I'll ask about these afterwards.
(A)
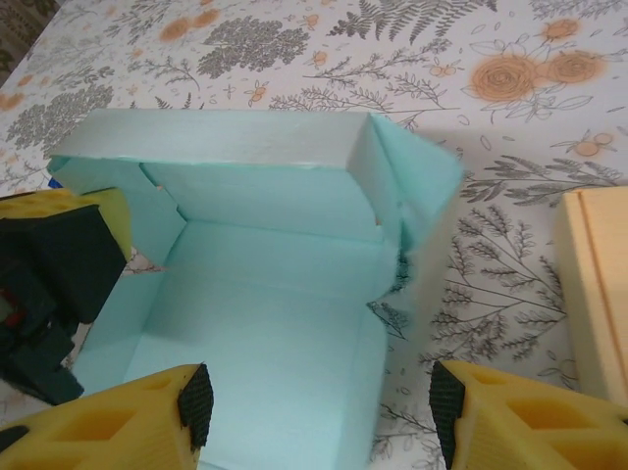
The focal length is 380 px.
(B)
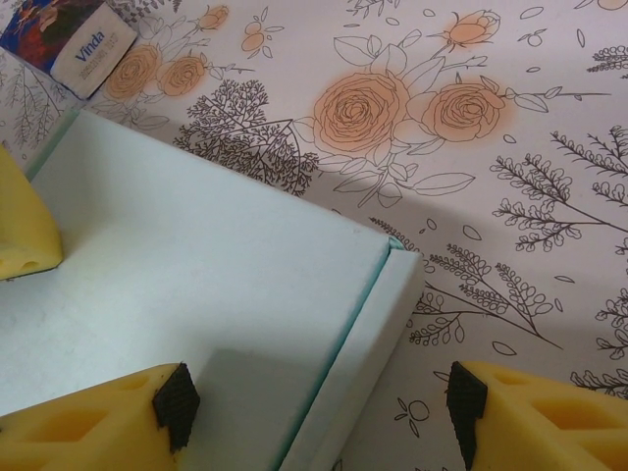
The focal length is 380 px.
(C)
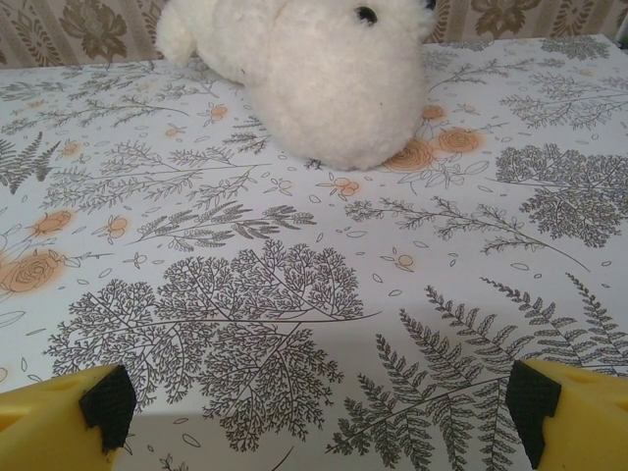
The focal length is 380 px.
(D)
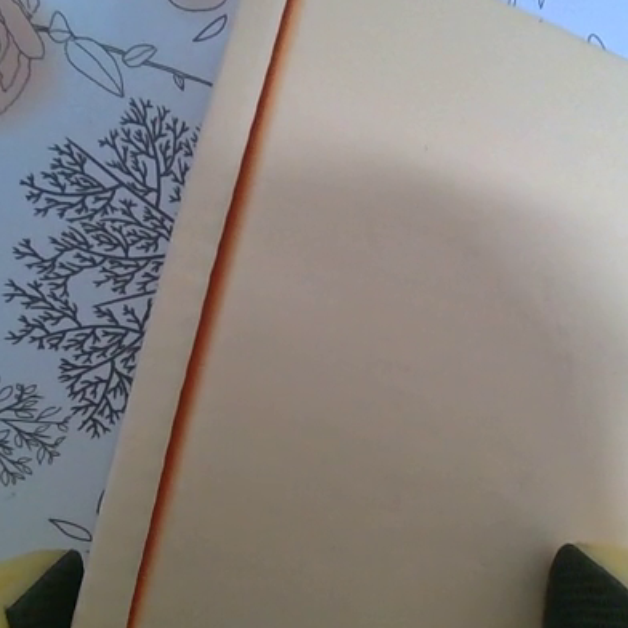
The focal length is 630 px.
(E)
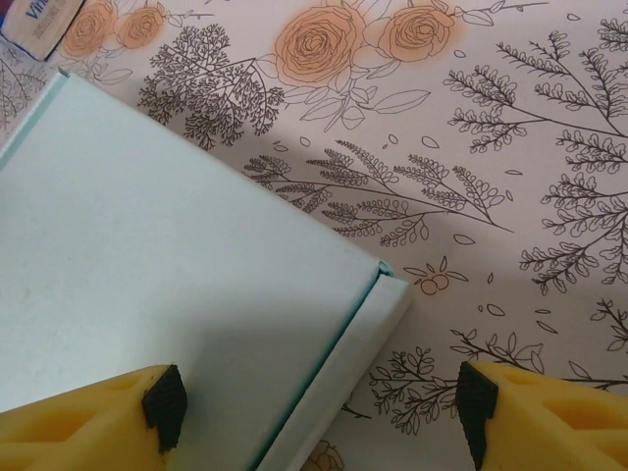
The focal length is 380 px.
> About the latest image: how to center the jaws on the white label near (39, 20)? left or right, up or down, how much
153 millimetres left, 91 millimetres up
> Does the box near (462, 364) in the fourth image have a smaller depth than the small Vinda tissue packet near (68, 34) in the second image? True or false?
true
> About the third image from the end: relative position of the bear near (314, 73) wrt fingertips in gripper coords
1 millimetre left, 64 millimetres up, 146 millimetres forward
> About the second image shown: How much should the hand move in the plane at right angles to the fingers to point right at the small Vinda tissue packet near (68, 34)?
135 millimetres left, 83 millimetres up
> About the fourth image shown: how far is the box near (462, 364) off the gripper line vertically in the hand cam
34 millimetres up
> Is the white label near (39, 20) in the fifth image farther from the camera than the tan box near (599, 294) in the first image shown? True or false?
true
